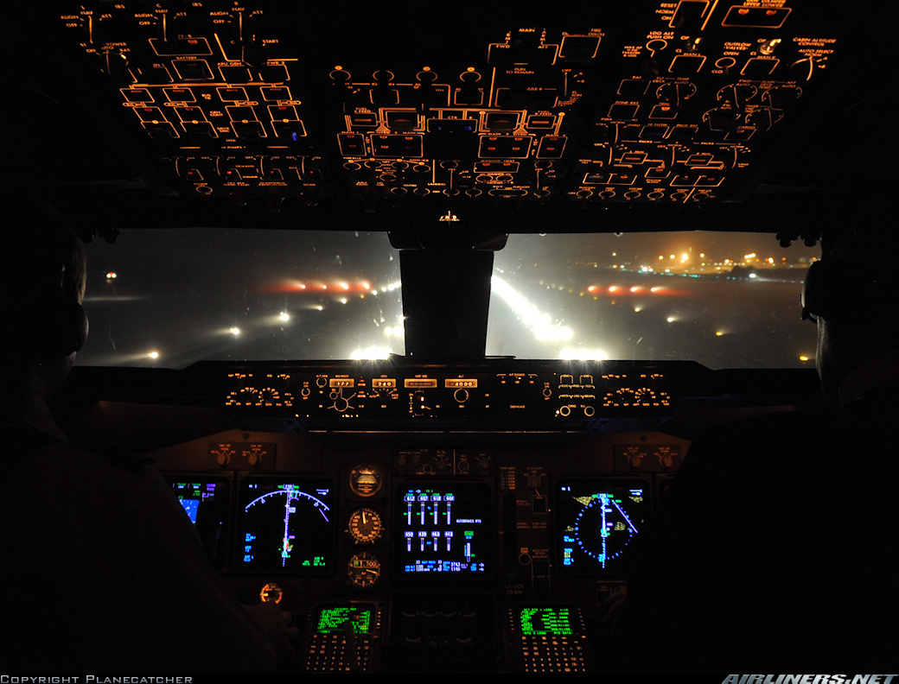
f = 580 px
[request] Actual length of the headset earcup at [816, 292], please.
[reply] around 0.08 metres
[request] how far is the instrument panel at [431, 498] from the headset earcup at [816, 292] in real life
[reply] around 1.03 metres
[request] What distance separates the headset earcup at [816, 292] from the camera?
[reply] around 0.88 metres
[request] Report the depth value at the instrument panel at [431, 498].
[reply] around 1.56 metres
